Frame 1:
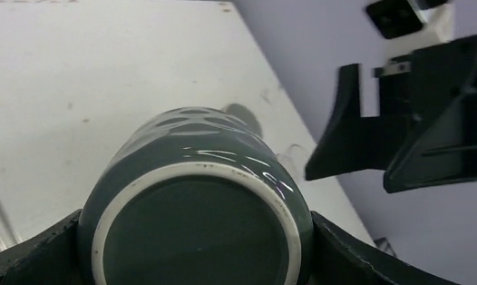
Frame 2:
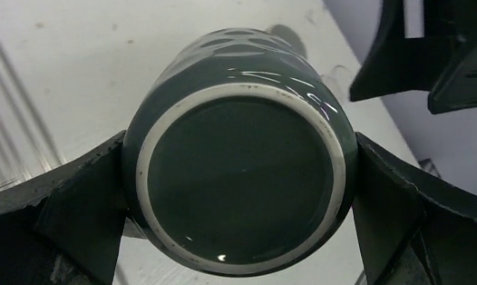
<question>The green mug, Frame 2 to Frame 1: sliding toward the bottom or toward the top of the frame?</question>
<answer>toward the bottom</answer>
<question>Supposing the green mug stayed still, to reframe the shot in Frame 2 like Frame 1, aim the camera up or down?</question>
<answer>up</answer>
